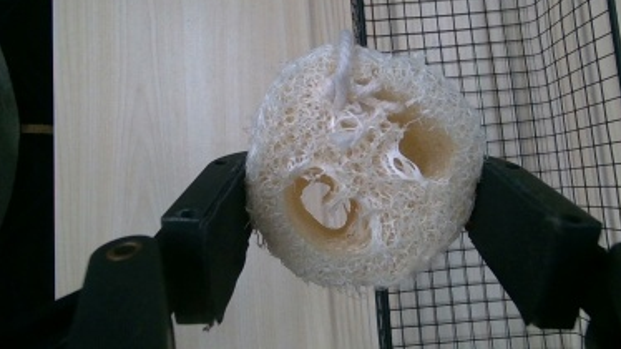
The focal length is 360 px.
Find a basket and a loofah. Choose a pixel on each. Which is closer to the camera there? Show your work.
Basket: pixel (505, 12), depth ≈ 28.6 cm
Loofah: pixel (366, 157), depth ≈ 8.3 cm
Comparison: 8.3 < 28.6
Closer to the camera: loofah
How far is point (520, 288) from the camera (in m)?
0.07
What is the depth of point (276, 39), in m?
0.29
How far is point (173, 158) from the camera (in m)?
0.28
